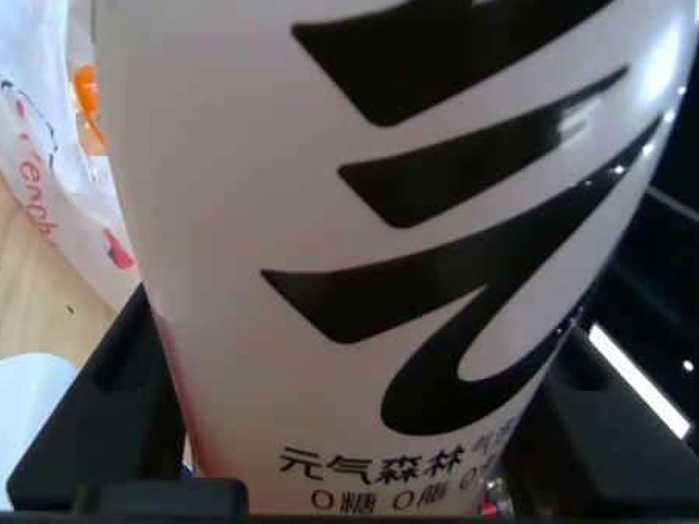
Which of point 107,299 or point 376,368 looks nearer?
point 376,368

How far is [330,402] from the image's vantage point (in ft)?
0.217

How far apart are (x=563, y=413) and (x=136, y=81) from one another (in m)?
0.075

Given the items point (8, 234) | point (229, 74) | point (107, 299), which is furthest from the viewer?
point (107, 299)

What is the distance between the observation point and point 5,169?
24.3 cm

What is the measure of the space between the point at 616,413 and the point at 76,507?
0.077 meters

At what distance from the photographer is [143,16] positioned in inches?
1.83

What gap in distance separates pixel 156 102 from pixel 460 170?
0.103ft

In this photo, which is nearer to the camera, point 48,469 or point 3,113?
point 48,469

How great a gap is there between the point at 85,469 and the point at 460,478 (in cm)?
5.6

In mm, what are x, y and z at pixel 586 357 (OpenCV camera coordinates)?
(41, 17, 91)

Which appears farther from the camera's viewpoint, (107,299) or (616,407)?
(107,299)

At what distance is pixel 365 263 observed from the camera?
0.181 ft

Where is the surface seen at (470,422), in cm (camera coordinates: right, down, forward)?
(1.7, 2.3, 7.3)

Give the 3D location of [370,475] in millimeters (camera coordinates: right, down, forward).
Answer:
(3, 31, 74)

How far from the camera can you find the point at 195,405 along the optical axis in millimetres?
75

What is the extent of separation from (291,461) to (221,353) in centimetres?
2.1

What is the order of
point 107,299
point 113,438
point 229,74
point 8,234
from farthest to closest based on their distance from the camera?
point 107,299, point 8,234, point 113,438, point 229,74

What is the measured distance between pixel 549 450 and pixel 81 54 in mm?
488

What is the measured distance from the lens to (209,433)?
0.251ft

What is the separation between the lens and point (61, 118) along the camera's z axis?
9.37 inches

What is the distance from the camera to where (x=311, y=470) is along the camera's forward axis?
0.073m

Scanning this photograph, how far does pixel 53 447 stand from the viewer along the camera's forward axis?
67mm
